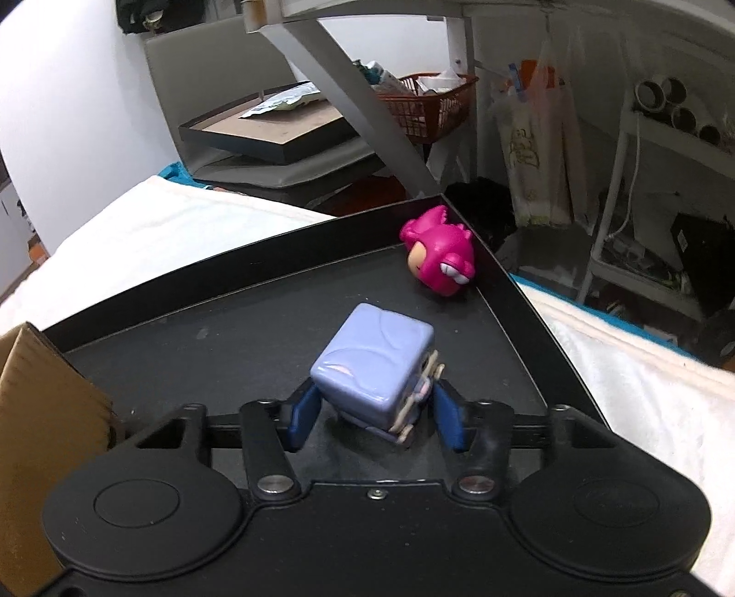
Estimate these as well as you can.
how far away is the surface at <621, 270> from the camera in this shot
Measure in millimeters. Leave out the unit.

438

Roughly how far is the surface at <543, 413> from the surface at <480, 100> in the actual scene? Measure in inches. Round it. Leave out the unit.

25

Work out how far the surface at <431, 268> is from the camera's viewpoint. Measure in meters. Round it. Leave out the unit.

0.19

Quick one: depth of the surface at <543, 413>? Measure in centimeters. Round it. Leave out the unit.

14

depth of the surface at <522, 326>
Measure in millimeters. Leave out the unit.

160

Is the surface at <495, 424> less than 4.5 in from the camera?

Yes.

